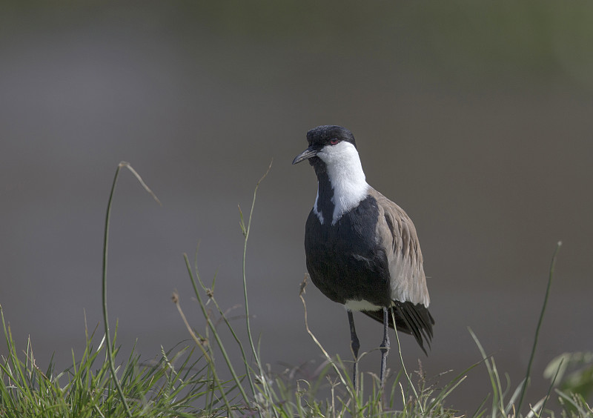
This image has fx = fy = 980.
Find the distance between the bird at (363,245) and the camera. Round it.

roughly 86 centimetres

how wide the bird at (363,245) is? Round it.

roughly 10 centimetres

